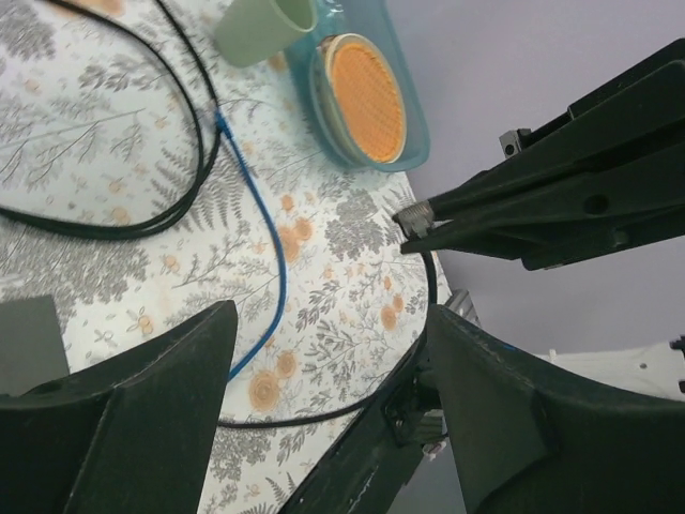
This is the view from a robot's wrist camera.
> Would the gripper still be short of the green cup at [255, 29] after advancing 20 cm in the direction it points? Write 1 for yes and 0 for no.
1
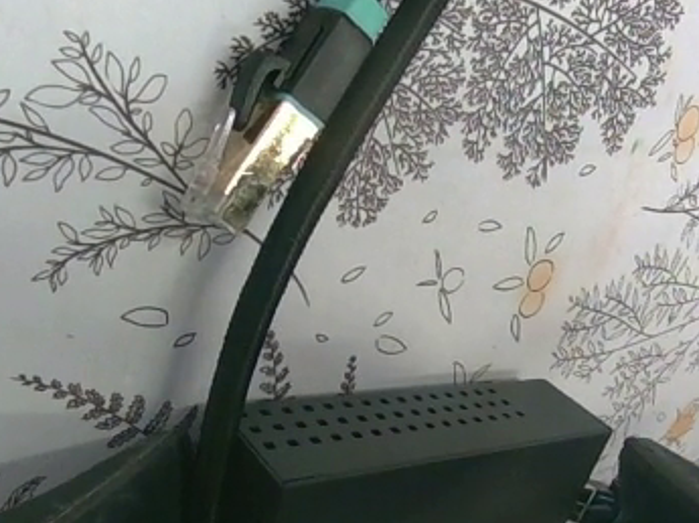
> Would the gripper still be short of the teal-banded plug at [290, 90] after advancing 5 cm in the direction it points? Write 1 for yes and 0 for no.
0
